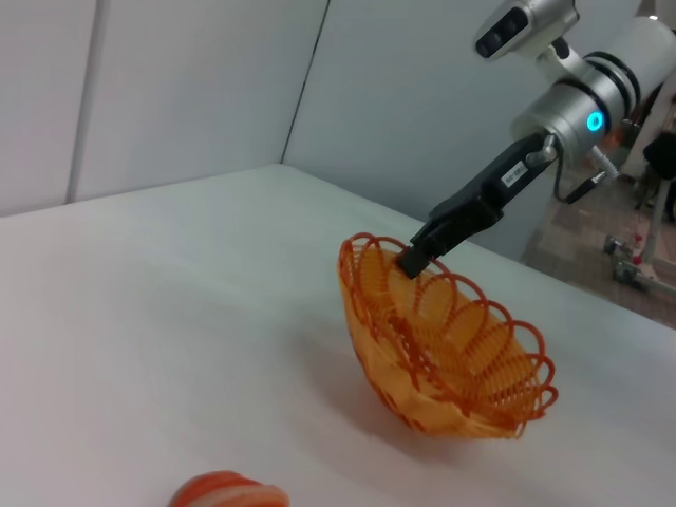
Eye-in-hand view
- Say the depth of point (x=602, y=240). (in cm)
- 399.4 centimeters.
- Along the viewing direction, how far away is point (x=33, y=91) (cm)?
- 47.2 centimeters.
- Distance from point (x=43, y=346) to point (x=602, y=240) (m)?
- 4.069 meters.
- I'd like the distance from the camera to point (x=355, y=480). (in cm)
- 34.2 centimeters.
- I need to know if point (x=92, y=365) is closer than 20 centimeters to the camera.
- No.
